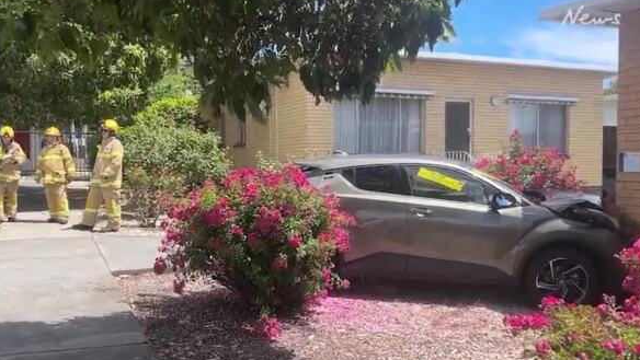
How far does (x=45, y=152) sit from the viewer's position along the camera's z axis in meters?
12.8

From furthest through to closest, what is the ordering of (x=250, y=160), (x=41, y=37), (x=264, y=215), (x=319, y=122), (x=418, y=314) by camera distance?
(x=250, y=160) → (x=319, y=122) → (x=418, y=314) → (x=264, y=215) → (x=41, y=37)

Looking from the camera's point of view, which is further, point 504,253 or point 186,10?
point 504,253

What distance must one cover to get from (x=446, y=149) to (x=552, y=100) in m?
2.81

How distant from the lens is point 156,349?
213 inches

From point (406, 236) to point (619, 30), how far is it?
111 inches

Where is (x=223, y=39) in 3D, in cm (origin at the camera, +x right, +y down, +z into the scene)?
(-54, -78, 409)

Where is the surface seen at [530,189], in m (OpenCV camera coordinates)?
(2.45, 0.11, 8.56)

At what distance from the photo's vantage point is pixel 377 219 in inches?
282

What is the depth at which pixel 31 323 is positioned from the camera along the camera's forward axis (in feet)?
19.6

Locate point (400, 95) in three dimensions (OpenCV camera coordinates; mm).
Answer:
(1676, -1755, 15367)

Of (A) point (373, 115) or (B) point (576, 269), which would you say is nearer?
(B) point (576, 269)

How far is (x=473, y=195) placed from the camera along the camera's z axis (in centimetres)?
732

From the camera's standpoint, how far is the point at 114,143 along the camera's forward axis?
11.5 meters

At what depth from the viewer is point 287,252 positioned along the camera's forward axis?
5.76 m

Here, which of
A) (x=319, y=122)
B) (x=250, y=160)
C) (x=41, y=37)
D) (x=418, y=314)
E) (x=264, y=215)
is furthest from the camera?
(x=250, y=160)

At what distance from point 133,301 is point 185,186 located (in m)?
6.11

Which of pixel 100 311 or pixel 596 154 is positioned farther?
pixel 596 154

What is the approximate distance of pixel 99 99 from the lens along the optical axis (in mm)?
14672

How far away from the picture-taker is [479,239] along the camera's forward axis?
7.08 metres

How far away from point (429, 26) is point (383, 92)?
11.2 metres

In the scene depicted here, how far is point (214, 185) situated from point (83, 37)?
88.1 inches

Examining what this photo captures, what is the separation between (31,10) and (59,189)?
935 centimetres
